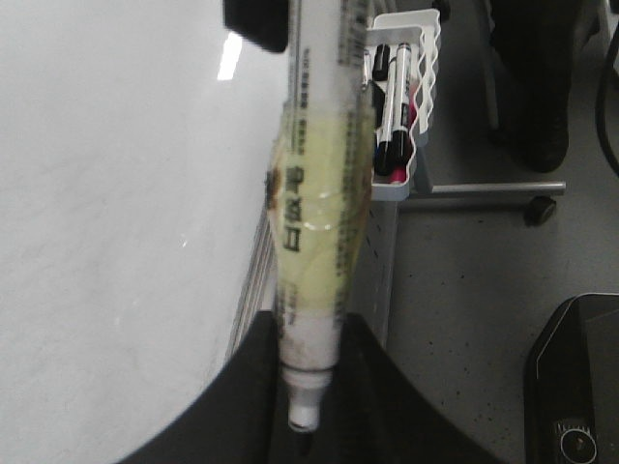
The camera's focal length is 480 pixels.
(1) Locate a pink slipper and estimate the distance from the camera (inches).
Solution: I don't see the pink slipper anywhere in the frame.
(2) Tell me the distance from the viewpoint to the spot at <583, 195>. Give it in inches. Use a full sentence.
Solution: The distance between the lens and the spot at <583, 195> is 42.6 inches.
